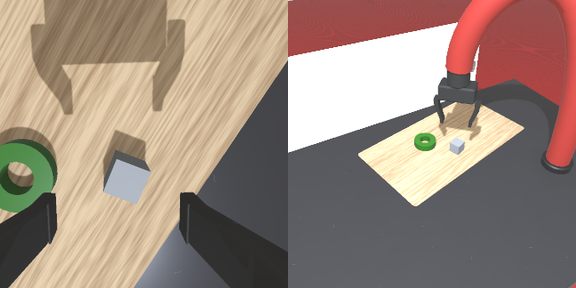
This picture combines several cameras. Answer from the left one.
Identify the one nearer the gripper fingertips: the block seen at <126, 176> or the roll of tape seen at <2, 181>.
the block

